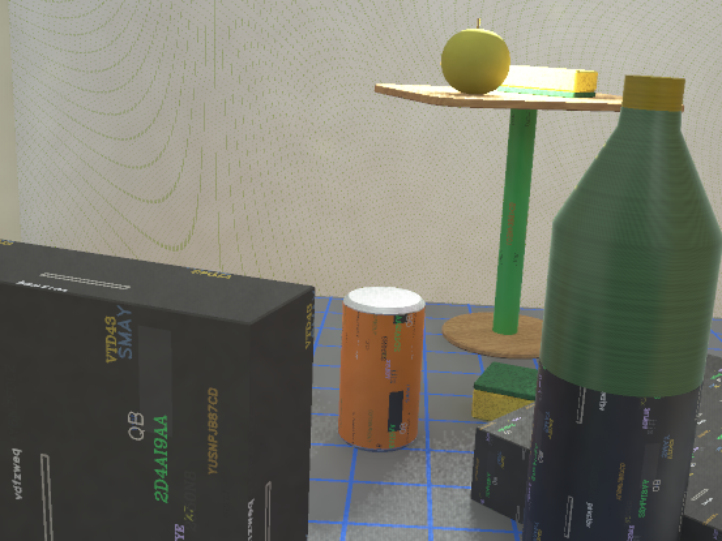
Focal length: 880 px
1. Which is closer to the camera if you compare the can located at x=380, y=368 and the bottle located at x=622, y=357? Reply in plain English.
The bottle is nearer.
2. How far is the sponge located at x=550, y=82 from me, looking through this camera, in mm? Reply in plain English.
Approximately 901 mm.
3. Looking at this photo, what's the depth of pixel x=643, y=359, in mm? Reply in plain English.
Maybe 427 mm.
